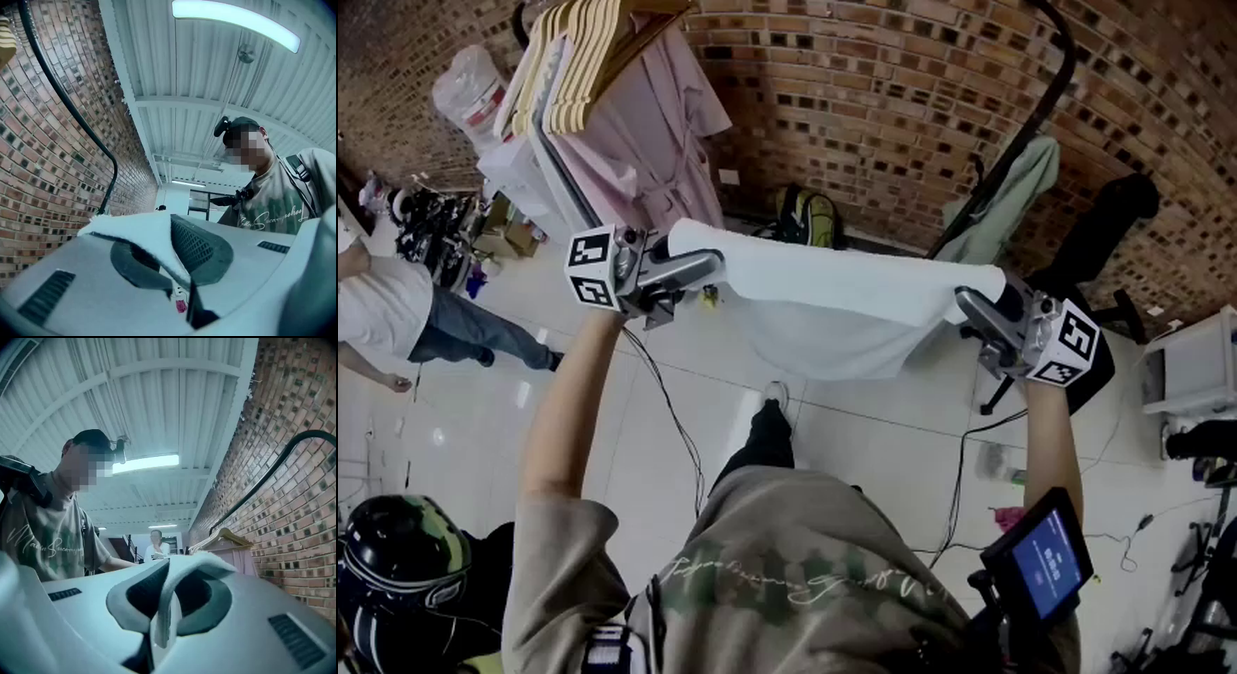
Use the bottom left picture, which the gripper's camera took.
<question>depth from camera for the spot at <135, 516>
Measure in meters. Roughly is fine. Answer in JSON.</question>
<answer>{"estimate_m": 3.87}</answer>
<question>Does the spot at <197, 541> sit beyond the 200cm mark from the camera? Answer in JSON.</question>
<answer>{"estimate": true}</answer>
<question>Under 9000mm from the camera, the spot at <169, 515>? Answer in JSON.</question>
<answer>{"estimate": true}</answer>
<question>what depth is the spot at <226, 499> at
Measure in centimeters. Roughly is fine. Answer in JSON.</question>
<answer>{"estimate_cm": 129}</answer>
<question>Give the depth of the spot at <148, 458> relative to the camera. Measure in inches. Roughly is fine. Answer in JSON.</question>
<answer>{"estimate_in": 50}</answer>
